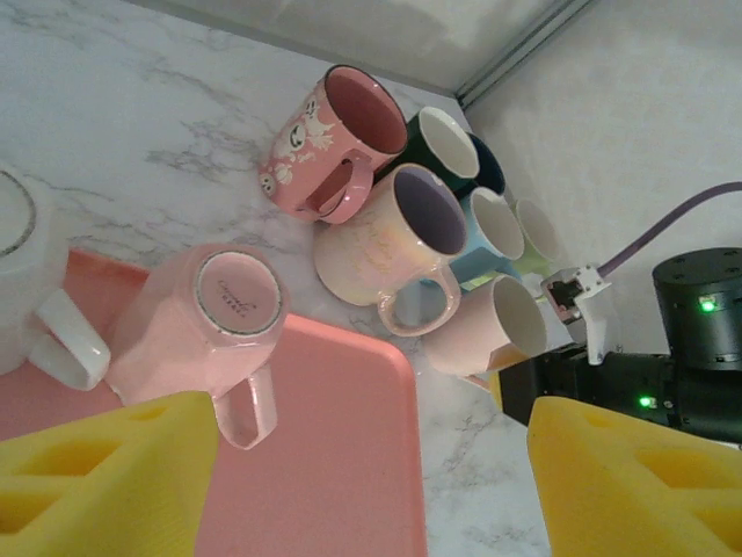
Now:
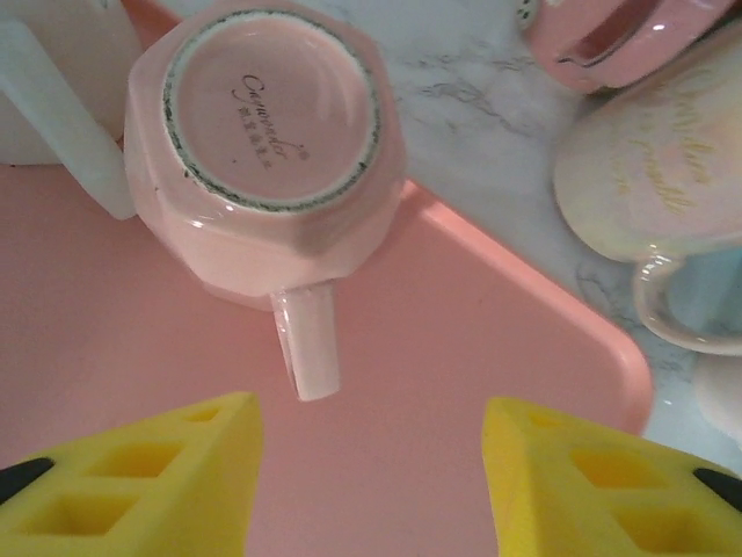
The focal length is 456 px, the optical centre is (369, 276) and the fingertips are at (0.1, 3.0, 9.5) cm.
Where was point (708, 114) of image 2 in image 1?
[381, 229]
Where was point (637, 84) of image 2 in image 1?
[347, 220]
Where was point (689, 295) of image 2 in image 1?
[405, 310]
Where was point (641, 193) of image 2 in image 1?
[367, 269]
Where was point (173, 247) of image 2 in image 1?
[204, 369]
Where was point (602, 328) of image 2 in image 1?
[374, 344]
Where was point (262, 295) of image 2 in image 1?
[242, 380]
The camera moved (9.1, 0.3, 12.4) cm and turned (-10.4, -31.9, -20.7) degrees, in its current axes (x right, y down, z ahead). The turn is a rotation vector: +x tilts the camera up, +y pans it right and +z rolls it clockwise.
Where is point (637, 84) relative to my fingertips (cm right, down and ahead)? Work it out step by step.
Match in image 1: (347, 220)
Lens distortion: small
Without the rotation = (347, 220) rotated by (10.4, 31.9, 20.7) degrees = (668, 164)
Shift in y = 164 − 84 = 80 px
Pixels from centre = 164 − 276 = -112 px
Depth = (focal length × move down − pixels from centre × move ahead) ÷ shift = (456 × 0.3 − (-112) × 12.4) ÷ 80 = (136.8 − (-1388.8)) ÷ 80 = 1525.6 ÷ 80 = 19.1 cm
Right of the camera ≈ 11.4 cm
Down from the camera ≈ -8.2 cm
Offset = (right, down, depth) − fingertips = (11.4, -8.2, 19.1) − (0.1, 3.0, 9.5) = (11.3, -11.2, 9.6) cm
Between the fingers? no
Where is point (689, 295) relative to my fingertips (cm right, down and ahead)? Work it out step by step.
Match in image 1: (405, 310)
Lens distortion: small
Without the rotation = (405, 310) rotated by (10.4, 31.9, 20.7) degrees = (696, 292)
Shift in x = 696 − 689 = 7 px, too small to triangulate
Estimated depth ≈ 26.4 cm
Right of the camera ≈ 18.8 cm
Down from the camera ≈ 1.1 cm
Offset = (right, down, depth) − fingertips = (18.8, 1.1, 26.4) − (0.1, 3.0, 9.5) = (18.7, -1.9, 16.9) cm
Between the fingers? no
